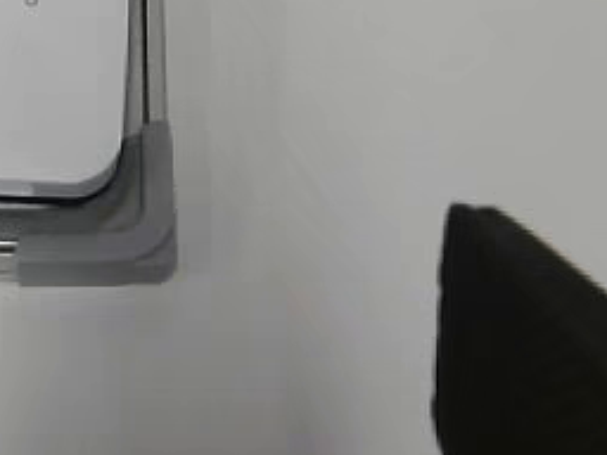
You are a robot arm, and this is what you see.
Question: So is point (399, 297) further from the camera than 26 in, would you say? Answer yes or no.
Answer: No

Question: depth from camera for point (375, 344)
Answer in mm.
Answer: 355 mm

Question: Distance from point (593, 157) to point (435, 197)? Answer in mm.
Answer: 56 mm

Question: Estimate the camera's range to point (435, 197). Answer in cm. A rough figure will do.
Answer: 38 cm

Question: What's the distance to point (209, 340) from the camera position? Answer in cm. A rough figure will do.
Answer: 35 cm

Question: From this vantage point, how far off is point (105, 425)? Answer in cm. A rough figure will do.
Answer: 33 cm

